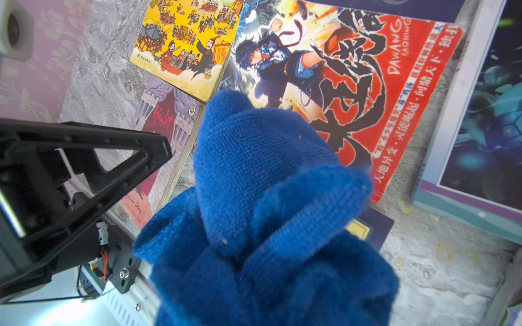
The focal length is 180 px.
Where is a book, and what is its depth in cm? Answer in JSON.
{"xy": [345, 66], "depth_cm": 17.8}
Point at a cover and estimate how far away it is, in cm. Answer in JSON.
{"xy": [187, 32], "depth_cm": 26.9}
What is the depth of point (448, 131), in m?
0.157
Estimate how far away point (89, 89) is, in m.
0.369
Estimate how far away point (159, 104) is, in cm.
28.0
